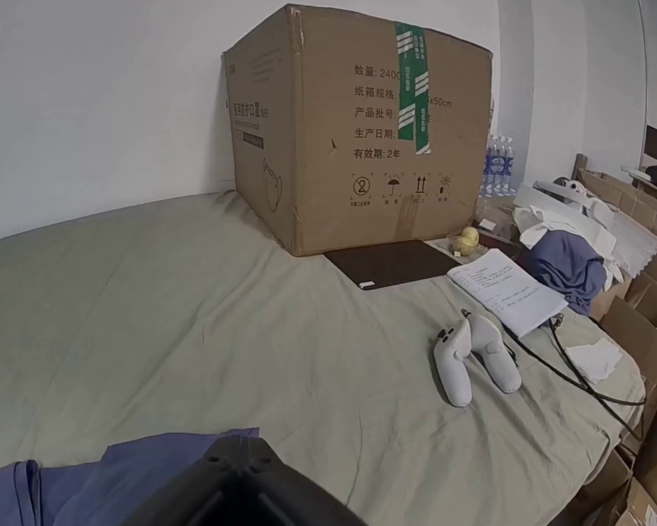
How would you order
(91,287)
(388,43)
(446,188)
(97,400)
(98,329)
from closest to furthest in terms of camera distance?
(97,400)
(98,329)
(91,287)
(388,43)
(446,188)

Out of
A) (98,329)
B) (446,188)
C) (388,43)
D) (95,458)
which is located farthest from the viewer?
(446,188)

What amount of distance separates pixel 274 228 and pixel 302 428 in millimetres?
536

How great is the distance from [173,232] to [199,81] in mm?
565

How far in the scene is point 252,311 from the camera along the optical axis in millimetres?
501

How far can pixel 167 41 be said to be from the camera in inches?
33.21

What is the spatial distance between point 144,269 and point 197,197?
523mm

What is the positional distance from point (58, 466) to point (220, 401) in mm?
200

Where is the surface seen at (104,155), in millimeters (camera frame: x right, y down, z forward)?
(-711, -385, 894)

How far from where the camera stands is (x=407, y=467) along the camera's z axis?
0.294 meters

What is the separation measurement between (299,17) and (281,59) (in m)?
0.092

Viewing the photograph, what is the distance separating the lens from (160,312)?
470 mm

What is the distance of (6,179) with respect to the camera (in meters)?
0.725

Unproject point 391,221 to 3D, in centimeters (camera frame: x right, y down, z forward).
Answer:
(14.5, -9.3, 75.8)

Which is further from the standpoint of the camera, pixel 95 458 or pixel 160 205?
pixel 160 205

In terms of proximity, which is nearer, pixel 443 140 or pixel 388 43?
pixel 388 43

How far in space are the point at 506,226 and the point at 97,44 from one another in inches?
51.72

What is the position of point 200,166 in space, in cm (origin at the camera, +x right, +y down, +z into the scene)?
(-43.0, -34.9, 108.0)

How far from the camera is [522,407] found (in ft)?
1.205

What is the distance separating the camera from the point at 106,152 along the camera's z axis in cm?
89.3

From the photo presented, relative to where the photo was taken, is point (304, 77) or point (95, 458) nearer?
point (95, 458)

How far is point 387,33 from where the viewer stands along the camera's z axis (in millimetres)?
562

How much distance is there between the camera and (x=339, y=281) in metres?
0.604
